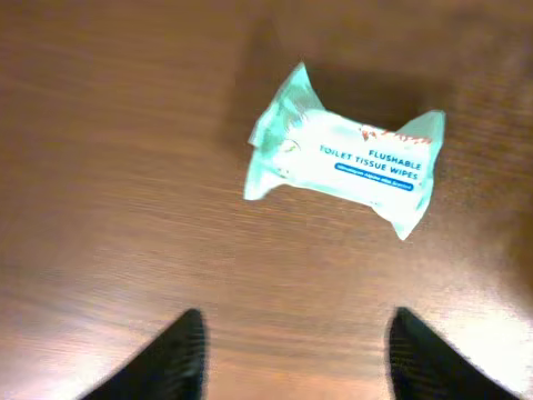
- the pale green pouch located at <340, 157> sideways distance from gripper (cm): right: 2
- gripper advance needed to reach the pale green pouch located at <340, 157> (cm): 12
